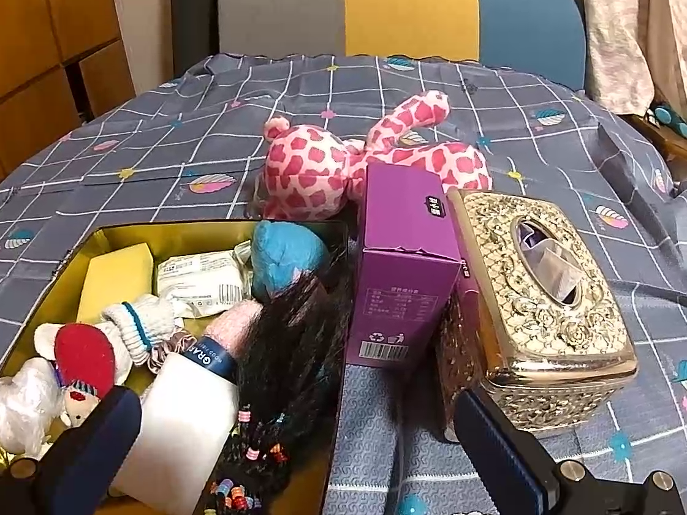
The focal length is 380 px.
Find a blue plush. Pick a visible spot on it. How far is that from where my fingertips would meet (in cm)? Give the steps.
Where the fingertips would meet: at (299, 380), depth ≈ 12.9 cm
Blue plush: at (285, 253), depth ≈ 29.4 cm
Forward = object depth - fingertip depth = 29.4 - 12.9 = 16.5 cm
Right of the fingertips ≈ -0.9 cm
Down from the fingertips ≈ -5.4 cm
Total distance = √(forward² + right² + down²) = √(16.5² + (-0.9)² + (-5.4)²) = 17.4 cm
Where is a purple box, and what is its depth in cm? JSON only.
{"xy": [401, 247], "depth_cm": 20.3}
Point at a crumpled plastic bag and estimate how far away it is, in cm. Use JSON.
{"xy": [15, 403], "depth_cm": 20.4}
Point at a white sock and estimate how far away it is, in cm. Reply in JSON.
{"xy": [141, 321], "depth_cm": 25.9}
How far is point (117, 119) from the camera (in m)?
0.761
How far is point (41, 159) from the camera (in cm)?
68.5
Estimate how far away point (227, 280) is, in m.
0.327
